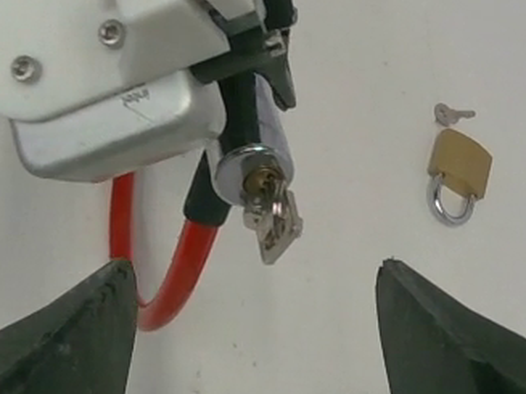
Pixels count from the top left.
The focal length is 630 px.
> To pick up the brass padlock seen at <460, 163>, how wide is it across?
4.9 centimetres
